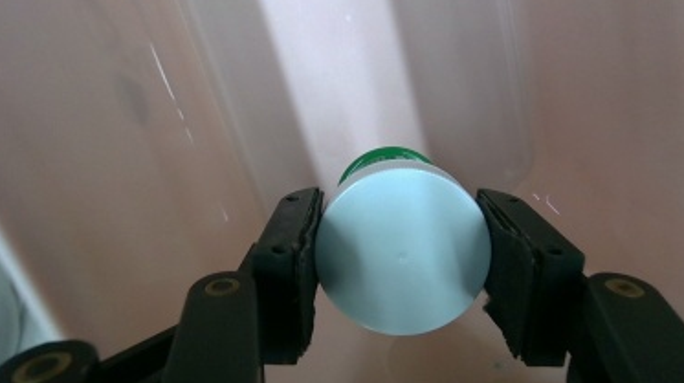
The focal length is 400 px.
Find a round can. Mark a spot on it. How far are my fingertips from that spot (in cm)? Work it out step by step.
Where the fingertips would meet: pixel (393, 216), depth ≈ 11.2 cm
Round can: pixel (397, 250), depth ≈ 8.7 cm
Ahead = object depth − fingertip depth = 8.7 − 11.2 = -2.5 cm
Right of the fingertips ≈ -0.1 cm
Down from the fingertips ≈ 0.6 cm
Distance = √(ahead² + right² + down²) = √((-2.5)² + (-0.1)² + 0.6²) = 2.6 cm
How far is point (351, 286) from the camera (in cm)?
8.9
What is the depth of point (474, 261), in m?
0.088
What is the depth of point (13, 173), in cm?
20.2
